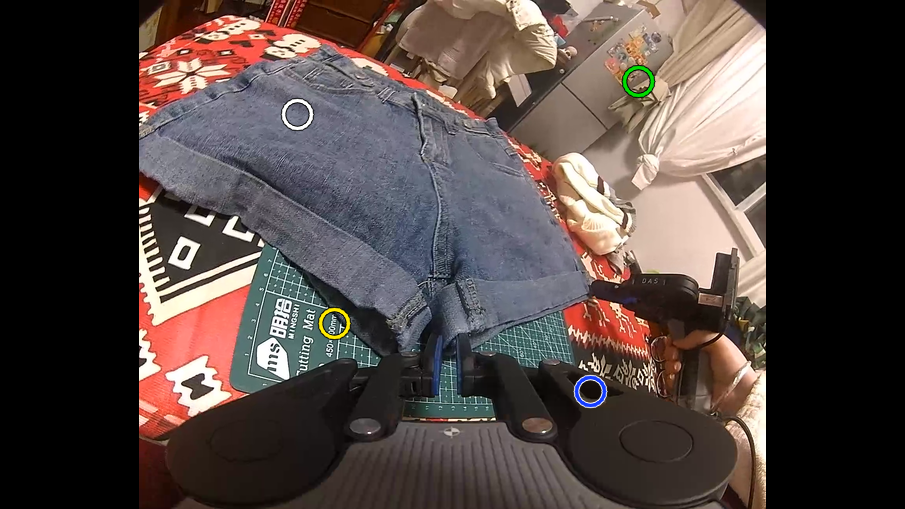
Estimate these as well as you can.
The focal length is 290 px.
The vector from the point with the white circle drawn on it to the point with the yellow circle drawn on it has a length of 195 mm.
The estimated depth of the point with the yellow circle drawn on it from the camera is 165 mm.
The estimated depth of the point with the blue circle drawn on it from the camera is 79 mm.
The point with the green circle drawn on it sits 1243 mm from the camera.
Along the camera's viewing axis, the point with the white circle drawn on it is 211 mm out.
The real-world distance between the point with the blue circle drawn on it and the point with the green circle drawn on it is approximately 2037 mm.
